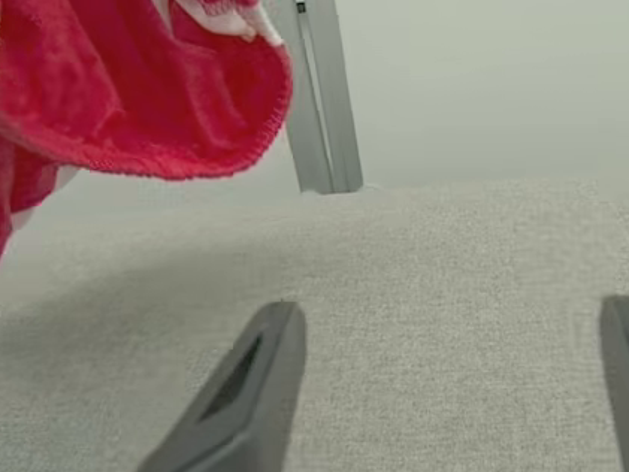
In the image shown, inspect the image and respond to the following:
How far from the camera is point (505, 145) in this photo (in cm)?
78.5

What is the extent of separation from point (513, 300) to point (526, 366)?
0.052m

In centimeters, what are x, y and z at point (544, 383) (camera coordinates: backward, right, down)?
(-30.1, 9.7, 6.3)

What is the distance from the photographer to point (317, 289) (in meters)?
0.398

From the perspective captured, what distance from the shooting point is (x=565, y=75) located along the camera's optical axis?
73.6 centimetres

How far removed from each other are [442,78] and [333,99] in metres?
0.119

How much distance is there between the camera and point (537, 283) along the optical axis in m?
0.368

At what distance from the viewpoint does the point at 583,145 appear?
76.7cm

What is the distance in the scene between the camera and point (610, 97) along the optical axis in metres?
0.738

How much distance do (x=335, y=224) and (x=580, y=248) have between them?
0.509 ft

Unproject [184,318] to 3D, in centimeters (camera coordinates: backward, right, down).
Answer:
(-39.4, -6.5, 4.3)

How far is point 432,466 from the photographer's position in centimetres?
27.4

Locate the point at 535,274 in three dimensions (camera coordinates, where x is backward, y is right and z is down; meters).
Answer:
(-0.374, 0.115, 0.020)

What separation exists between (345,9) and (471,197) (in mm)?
346

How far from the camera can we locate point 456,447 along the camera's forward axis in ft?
0.917

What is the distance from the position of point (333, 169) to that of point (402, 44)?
162 mm

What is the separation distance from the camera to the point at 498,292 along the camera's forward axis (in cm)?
36.6
